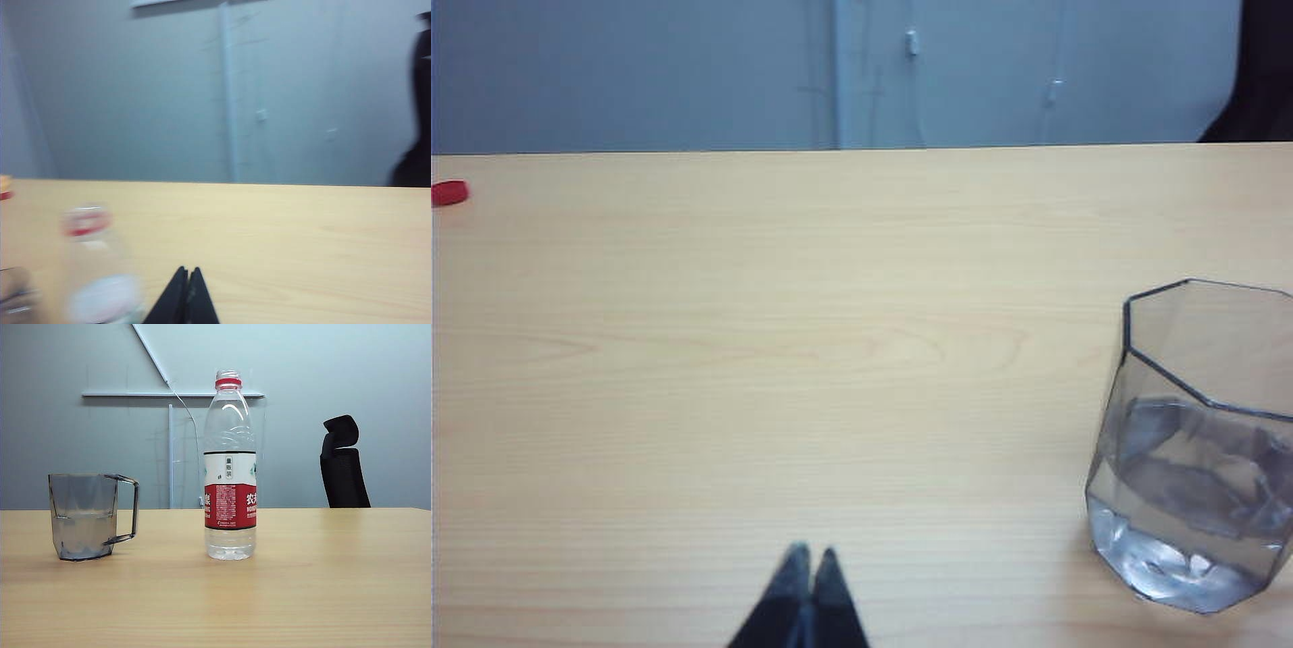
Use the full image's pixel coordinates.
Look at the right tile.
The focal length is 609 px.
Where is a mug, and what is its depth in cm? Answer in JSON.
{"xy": [1196, 447], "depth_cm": 18.5}
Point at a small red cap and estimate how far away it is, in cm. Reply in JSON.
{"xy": [448, 192], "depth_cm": 55.9}
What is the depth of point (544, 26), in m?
1.627
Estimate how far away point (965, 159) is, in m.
0.654
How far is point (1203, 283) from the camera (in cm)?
22.4
